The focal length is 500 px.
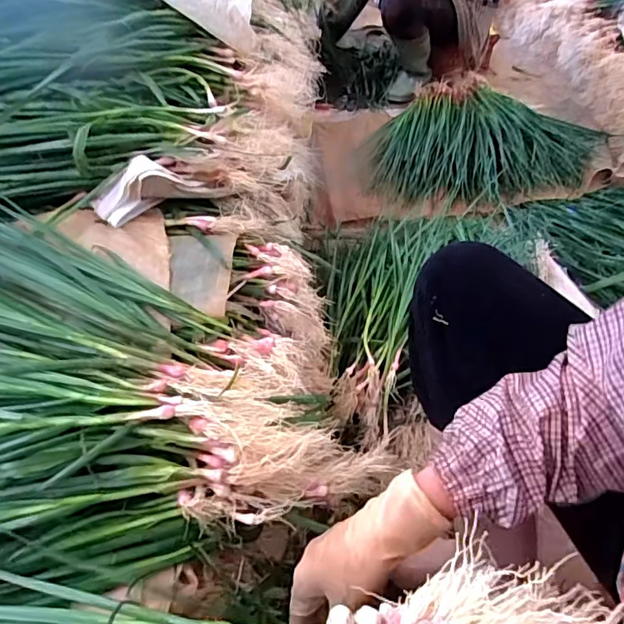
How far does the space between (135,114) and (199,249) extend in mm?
205

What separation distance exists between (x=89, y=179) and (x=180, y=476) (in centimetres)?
42.3

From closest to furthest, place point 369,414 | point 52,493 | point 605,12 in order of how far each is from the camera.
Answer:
point 52,493
point 369,414
point 605,12

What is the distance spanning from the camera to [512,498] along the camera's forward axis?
0.379 m

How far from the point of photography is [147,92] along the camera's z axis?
0.743 meters

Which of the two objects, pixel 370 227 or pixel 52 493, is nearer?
pixel 52 493

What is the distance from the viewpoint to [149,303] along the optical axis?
0.623 m

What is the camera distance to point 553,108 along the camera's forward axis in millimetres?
1500

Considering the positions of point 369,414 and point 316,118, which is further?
point 316,118

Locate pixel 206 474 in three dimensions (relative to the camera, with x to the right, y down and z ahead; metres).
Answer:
(-0.096, 0.150, 0.507)

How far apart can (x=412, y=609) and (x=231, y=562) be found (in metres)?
0.270

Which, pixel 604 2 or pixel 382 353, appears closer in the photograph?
pixel 382 353

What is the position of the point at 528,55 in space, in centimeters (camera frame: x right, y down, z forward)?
(82.8, -98.5, 175.7)

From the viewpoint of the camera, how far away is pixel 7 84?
71.0cm

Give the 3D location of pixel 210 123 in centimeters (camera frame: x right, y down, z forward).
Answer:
(-14.3, -27.7, 73.0)

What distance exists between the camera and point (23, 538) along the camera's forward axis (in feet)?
1.611

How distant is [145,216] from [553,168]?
1.034 meters

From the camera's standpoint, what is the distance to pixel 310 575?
42.8 cm

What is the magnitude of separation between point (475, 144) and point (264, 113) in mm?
722

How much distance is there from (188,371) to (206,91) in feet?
1.480

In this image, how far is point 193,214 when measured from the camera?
73.1cm

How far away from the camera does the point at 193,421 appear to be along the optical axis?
0.509 meters

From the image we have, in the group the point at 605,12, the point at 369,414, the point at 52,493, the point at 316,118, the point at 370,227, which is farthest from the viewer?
the point at 605,12
